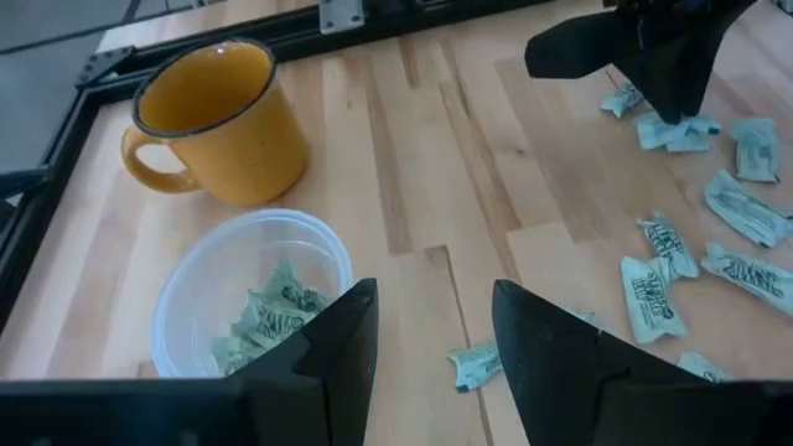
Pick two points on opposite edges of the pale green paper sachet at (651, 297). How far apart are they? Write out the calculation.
True size ≈ 4.8 cm
Opposite edges: (643, 261), (661, 336)
Size in the image = √((661 - 643)² + (336 - 261)²) = 77 px
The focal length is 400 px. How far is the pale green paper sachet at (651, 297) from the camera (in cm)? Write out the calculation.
Distance from the camera = focal length · true size / size in the image = 400 · 4.8 / 77 = 24.9 cm
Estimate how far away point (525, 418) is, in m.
0.085
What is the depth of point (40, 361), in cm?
29.6
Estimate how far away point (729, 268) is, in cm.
24.8
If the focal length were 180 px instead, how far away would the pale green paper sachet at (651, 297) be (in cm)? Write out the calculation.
Distance from the camera = focal length · true size / size in the image = 180 · 4.8 / 77 = 11.2 cm
